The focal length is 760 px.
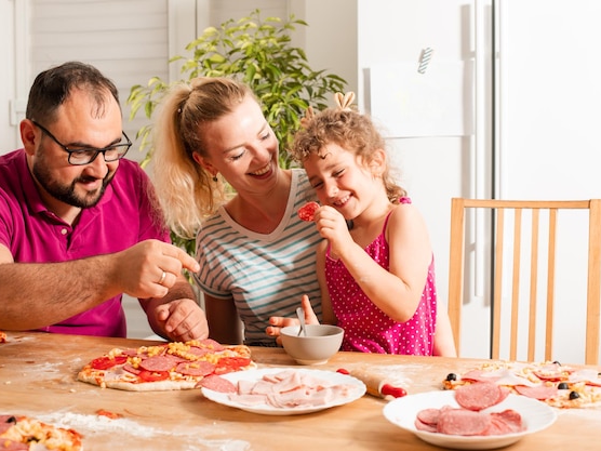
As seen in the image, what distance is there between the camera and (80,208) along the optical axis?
7.15 feet

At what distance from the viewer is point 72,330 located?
217 centimetres

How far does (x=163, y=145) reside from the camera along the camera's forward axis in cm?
234

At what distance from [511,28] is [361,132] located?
137cm

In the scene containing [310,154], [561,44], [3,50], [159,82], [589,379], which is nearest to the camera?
[589,379]

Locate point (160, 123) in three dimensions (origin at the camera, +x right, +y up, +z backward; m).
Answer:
(-0.44, 0.32, -2.36)

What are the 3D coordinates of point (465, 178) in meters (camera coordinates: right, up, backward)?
(0.69, 0.20, -3.20)

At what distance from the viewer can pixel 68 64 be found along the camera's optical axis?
215 cm

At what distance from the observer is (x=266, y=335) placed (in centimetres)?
222

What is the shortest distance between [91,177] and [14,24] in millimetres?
3057

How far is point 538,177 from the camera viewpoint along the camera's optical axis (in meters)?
3.12

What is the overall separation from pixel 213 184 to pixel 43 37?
9.08 ft

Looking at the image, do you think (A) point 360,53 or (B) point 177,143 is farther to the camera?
(A) point 360,53

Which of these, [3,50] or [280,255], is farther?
[3,50]

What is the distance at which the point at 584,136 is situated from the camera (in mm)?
3071

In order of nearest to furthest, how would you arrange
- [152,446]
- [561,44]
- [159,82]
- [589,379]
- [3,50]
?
[152,446] < [589,379] < [561,44] < [159,82] < [3,50]

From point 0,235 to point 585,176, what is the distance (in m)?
2.24

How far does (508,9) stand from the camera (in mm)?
3121

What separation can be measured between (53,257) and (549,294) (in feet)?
4.60

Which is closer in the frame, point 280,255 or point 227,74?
point 280,255

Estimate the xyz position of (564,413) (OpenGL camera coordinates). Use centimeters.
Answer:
(44, -31, -125)

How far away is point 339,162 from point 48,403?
1.00 m

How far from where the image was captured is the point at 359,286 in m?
1.96
